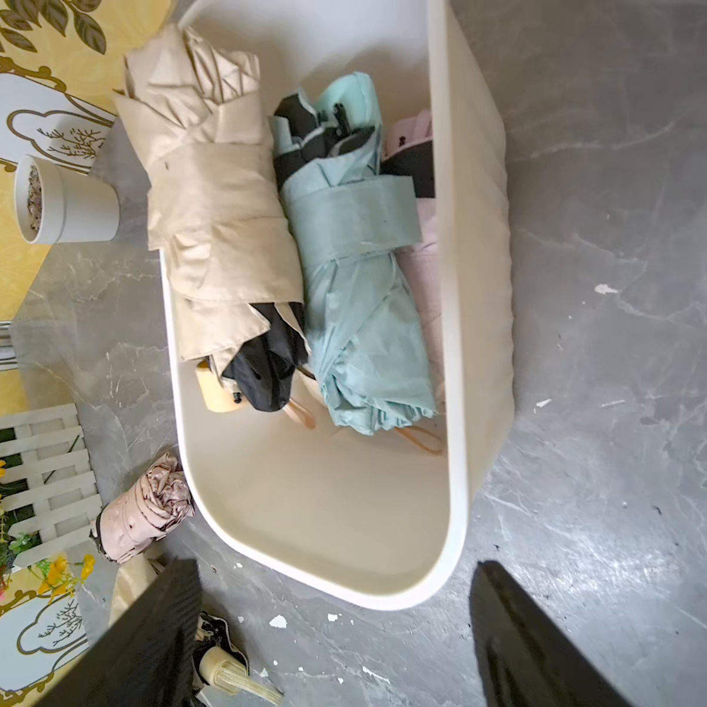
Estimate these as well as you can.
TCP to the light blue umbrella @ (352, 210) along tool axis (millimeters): 133
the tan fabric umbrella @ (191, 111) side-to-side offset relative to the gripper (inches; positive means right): -2.3
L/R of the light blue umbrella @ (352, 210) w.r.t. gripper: right
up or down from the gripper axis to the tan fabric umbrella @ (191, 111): up
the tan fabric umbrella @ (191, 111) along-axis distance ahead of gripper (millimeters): 132
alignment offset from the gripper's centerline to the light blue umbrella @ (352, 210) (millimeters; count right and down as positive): 12, -61
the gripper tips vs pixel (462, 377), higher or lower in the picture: lower
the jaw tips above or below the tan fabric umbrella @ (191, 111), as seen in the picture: below
